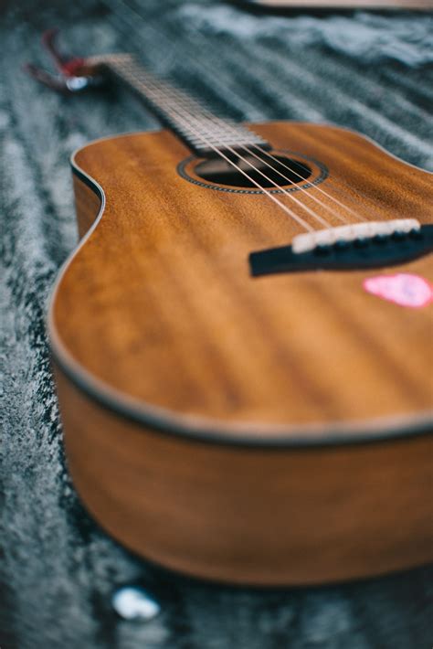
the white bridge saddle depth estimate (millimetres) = 554
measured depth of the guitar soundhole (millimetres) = 711
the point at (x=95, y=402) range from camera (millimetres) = 477
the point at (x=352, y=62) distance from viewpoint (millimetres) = 893
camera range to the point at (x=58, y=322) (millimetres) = 510
